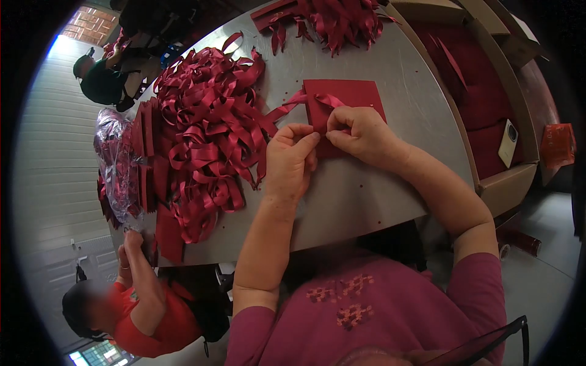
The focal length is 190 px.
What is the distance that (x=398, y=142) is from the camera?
0.219 meters

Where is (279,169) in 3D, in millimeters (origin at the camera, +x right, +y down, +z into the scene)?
(-29, -34, 257)

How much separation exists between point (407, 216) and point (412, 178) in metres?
0.108

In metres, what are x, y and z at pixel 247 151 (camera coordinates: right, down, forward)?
(-0.107, -0.084, 0.360)

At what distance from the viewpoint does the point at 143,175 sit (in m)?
0.407

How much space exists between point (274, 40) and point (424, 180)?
0.427 metres

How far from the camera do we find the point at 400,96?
28.6cm

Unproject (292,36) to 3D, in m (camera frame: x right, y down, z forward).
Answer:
(-0.020, -0.373, 0.330)

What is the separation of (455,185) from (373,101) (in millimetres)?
200

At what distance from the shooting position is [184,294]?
1.946ft

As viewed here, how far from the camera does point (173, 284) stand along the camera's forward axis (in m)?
0.585

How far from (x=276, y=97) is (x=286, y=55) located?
0.113m

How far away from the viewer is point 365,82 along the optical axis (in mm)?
287

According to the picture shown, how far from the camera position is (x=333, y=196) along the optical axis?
35.6 cm

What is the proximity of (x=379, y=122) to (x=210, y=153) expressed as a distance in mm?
307

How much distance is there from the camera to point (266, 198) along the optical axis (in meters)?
0.274

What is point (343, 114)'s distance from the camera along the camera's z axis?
0.230 metres
